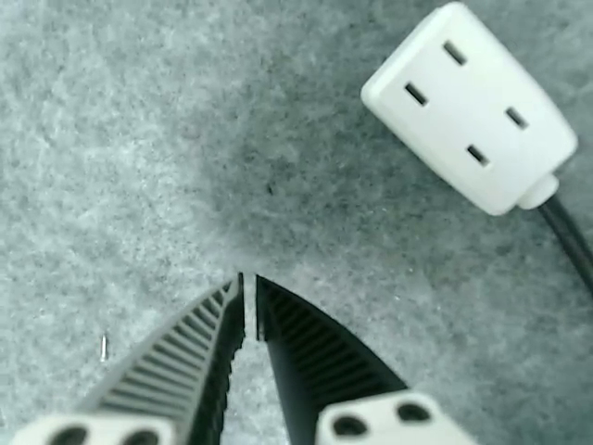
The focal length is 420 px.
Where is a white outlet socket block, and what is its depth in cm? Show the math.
Position in the image: (473, 107)
Endpoints: (401, 42), (555, 190)
Size in the image = √((555 - 401)² + (190 - 42)²) = 214 px
Real size ≈ 5.6 cm
Distance = focal length · real size / size in the image = 420 · 5.6 / 214 = 11.0 cm
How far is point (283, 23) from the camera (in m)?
0.116
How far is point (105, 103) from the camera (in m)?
0.130
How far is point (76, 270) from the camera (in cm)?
14.6
